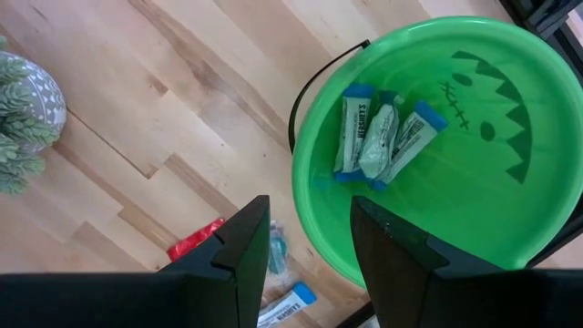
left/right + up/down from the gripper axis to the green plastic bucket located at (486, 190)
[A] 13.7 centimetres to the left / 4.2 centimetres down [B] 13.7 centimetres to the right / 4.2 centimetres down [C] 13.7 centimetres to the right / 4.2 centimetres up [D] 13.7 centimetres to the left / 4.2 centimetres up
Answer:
[B] 13.7 centimetres to the right / 4.2 centimetres down
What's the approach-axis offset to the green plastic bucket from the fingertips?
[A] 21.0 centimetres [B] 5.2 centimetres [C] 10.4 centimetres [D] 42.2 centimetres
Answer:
[C] 10.4 centimetres
